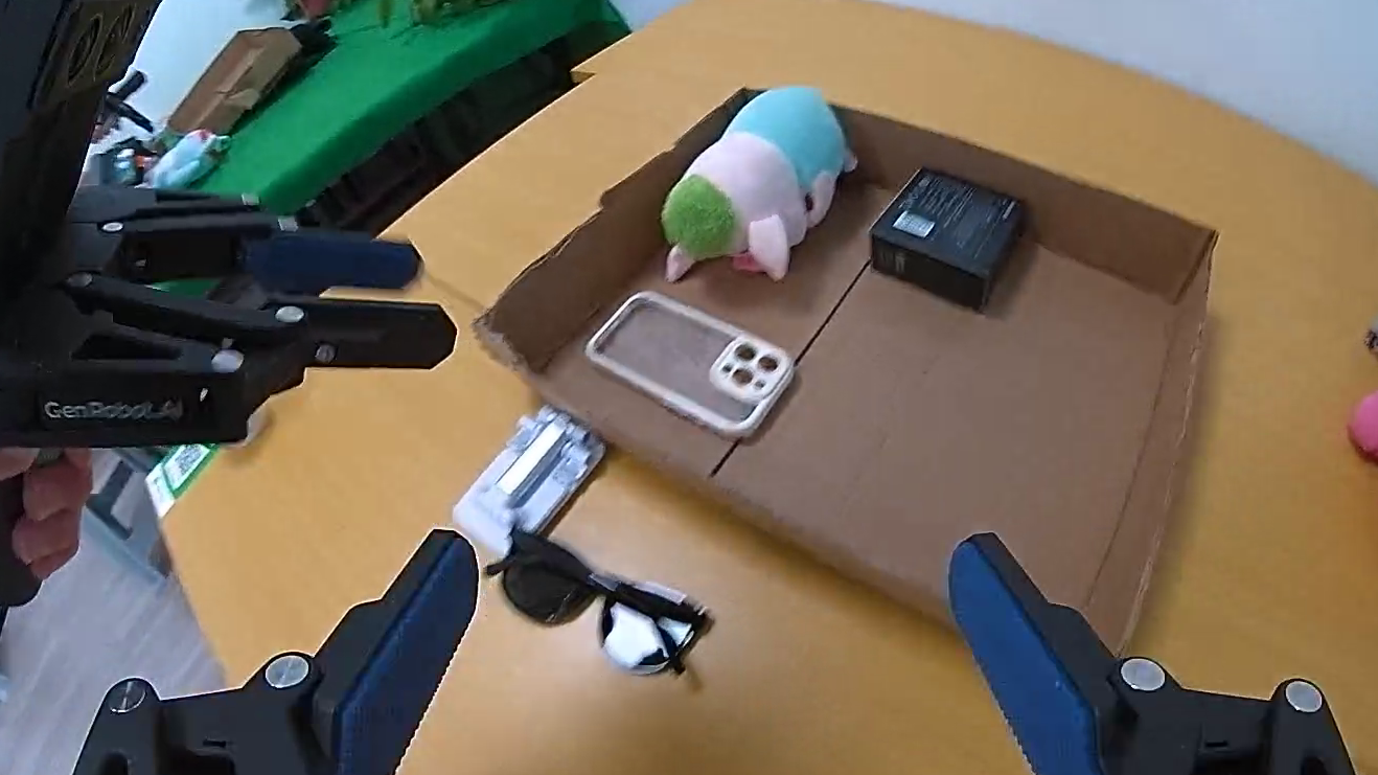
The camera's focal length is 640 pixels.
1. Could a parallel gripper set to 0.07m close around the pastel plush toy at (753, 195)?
Nope.
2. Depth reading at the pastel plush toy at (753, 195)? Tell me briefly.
Roughly 0.459m from the viewpoint.
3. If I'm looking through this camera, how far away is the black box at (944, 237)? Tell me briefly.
Maybe 0.455m.
